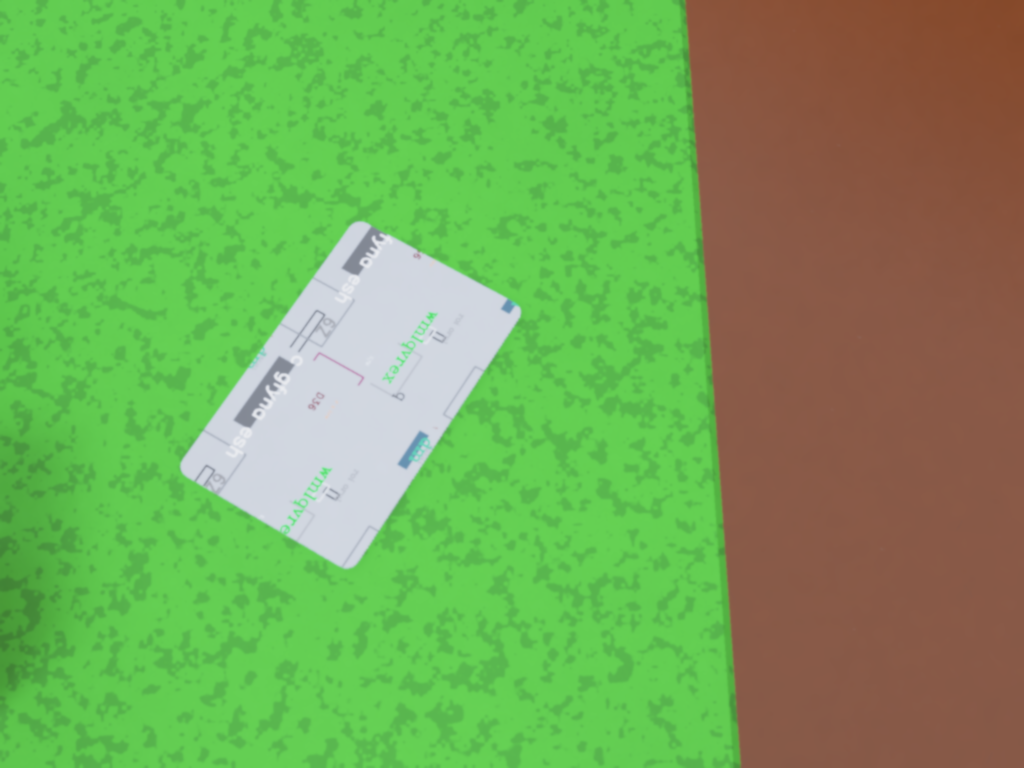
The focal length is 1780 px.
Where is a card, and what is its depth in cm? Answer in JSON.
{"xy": [351, 393], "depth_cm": 47.0}
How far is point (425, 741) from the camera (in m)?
0.434
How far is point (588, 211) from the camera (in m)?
0.492
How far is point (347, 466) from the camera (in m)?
0.461
